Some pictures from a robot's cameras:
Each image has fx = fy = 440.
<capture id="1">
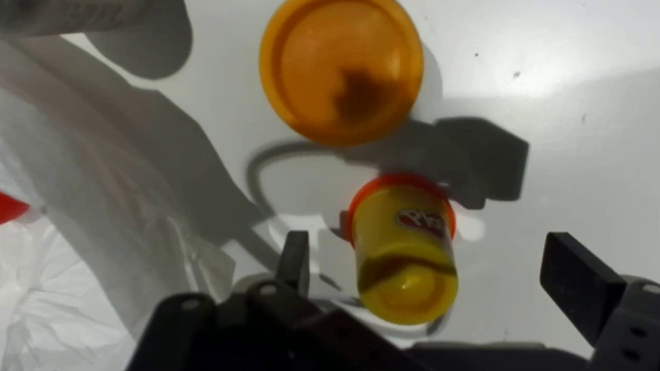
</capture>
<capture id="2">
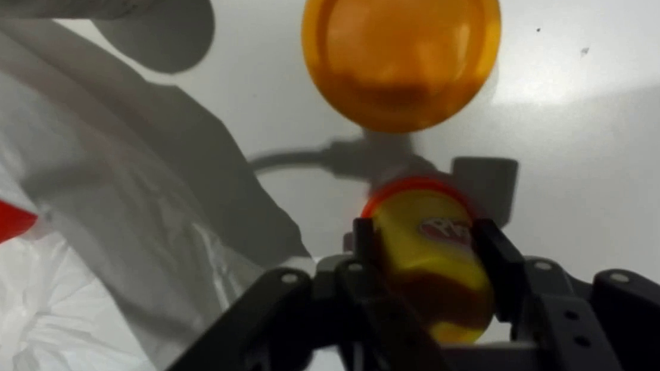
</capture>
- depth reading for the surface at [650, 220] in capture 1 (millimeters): 203
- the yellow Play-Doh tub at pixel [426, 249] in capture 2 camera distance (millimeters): 138
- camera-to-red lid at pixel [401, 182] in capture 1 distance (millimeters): 202
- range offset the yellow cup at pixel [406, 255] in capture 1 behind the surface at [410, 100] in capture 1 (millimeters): 22
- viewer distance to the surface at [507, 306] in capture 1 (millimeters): 231
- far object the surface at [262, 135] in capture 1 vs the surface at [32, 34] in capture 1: surface at [262, 135] in capture 1
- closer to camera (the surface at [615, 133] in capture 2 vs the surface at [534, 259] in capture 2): surface at [534, 259] in capture 2
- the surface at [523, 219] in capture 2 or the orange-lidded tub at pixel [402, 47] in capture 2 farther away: surface at [523, 219] in capture 2
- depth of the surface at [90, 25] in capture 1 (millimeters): 162
